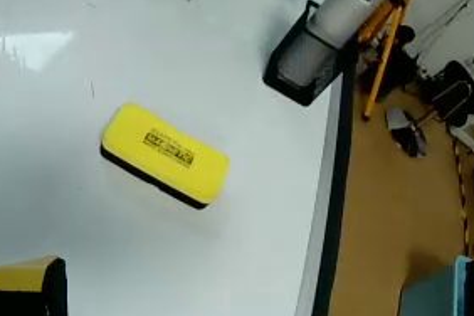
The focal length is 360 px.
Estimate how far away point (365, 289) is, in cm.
127.2
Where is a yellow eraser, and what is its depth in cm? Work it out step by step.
Location: (158, 153)
Edge pixels: (108, 124), (221, 188)
Span in the image = √((221 - 108)² + (188 - 124)²) = 130 px
Actual span ≈ 11.2 cm
Depth = focal length × actual span / span in the image = 360 × 11.2 / 130 = 31.0 cm
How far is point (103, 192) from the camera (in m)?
0.27
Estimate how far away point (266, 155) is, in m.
0.38
